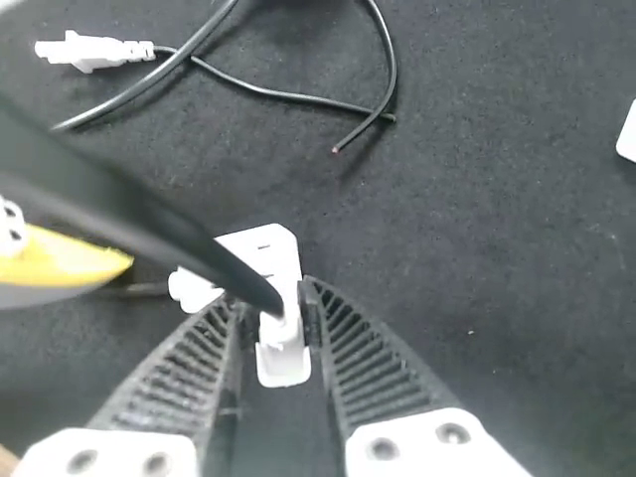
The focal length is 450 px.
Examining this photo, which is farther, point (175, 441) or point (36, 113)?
point (36, 113)

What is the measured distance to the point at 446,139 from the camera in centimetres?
20.5

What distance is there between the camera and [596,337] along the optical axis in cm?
17.8

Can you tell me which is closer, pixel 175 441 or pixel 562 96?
pixel 175 441

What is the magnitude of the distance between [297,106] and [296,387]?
12.8 cm

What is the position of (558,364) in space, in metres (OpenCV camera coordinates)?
(0.096, 0.052, 0.177)

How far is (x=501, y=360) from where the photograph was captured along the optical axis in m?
0.18

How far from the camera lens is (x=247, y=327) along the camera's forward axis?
0.12 metres

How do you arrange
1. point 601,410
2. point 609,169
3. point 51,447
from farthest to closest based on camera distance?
1. point 609,169
2. point 601,410
3. point 51,447

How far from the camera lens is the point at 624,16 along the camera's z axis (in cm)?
21.2

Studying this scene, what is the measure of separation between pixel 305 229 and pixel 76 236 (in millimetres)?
109

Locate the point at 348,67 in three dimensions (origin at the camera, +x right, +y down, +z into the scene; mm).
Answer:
(17, -80, 220)

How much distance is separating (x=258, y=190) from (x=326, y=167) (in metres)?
0.03

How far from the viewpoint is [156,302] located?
0.656 feet

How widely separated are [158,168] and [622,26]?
22.9cm

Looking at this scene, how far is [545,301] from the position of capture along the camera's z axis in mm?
183

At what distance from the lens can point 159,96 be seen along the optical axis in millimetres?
227
